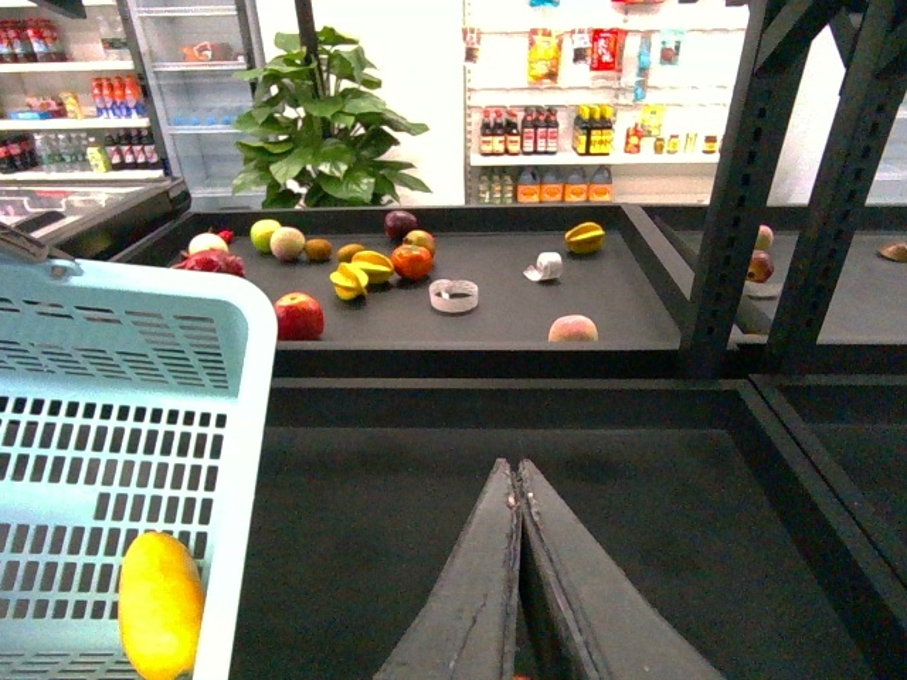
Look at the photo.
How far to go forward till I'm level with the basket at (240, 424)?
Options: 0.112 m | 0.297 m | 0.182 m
0.182 m
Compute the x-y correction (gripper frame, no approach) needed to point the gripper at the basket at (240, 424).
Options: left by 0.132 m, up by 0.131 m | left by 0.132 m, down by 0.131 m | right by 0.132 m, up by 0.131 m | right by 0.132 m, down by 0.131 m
left by 0.132 m, down by 0.131 m
